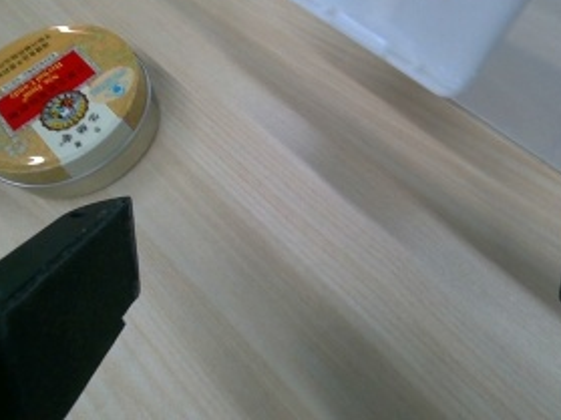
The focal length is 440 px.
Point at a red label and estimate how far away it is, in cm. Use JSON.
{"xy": [19, 105], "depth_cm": 16.4}
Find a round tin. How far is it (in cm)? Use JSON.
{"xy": [59, 117], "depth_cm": 16.1}
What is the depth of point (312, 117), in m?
0.18
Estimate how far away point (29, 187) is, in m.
0.16
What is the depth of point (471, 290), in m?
0.15
